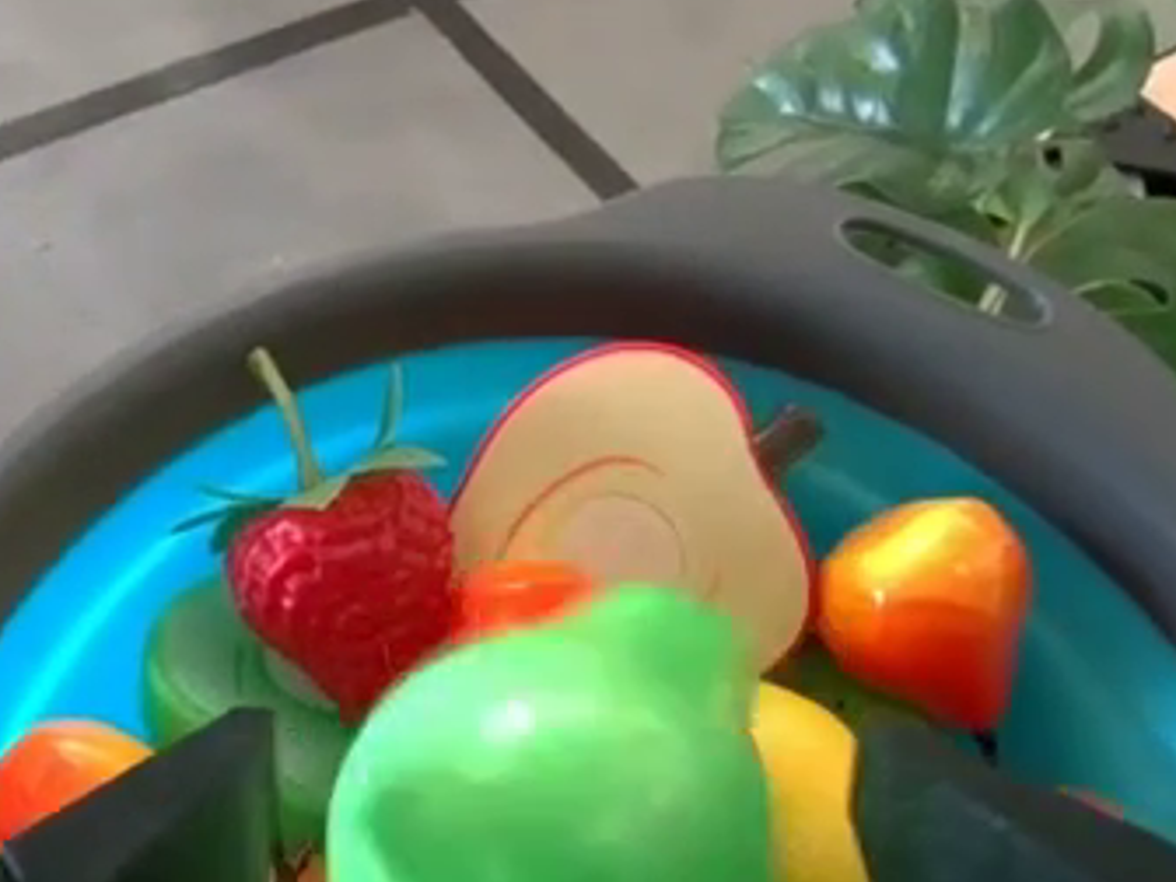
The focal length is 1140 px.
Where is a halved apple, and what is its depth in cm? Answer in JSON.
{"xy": [617, 488], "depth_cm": 16.7}
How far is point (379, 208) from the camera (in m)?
1.700
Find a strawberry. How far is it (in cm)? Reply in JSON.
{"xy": [337, 551], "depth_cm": 14.9}
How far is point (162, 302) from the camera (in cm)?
157.3
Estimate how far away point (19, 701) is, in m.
0.151
